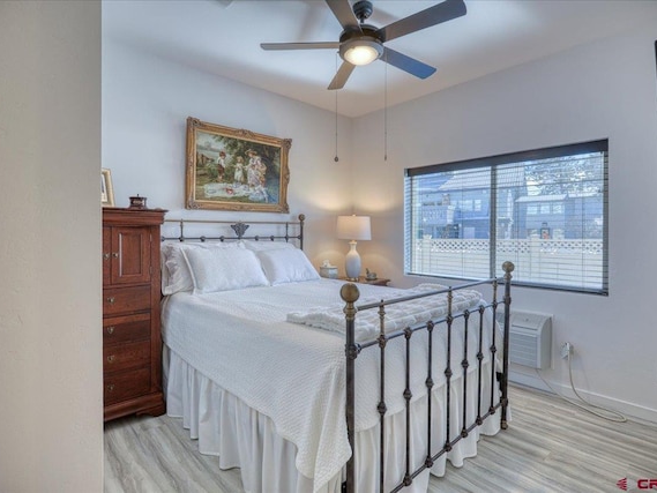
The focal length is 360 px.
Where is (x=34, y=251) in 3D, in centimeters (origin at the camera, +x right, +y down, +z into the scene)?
(-57, 1, 69)

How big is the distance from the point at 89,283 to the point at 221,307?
1.49m

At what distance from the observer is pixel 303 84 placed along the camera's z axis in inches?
141

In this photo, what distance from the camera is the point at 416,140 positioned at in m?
3.92

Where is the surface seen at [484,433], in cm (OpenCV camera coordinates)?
(98, 119, 232)

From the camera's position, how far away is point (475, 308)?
7.24 feet

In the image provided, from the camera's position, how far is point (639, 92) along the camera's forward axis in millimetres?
2572

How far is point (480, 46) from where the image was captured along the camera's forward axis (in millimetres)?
2837

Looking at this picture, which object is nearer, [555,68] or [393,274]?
[555,68]

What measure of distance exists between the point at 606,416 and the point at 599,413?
4 centimetres

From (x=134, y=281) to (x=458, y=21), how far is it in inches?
111

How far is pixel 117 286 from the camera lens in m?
2.31

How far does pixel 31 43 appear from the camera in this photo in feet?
2.24

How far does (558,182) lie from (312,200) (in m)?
2.39

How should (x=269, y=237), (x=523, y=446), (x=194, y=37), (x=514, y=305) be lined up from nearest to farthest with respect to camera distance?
(x=523, y=446) → (x=194, y=37) → (x=514, y=305) → (x=269, y=237)

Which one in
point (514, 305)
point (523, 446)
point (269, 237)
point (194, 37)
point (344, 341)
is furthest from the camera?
point (269, 237)

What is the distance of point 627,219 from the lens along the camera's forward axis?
2.63m

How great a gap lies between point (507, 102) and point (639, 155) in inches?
42.6

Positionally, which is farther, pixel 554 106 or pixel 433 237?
pixel 433 237

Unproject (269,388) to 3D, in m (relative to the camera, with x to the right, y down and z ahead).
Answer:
(-0.27, 0.64, 1.64)

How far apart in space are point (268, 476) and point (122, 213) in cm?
174

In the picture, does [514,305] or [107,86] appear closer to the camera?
[107,86]

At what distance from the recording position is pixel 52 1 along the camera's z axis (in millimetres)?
702
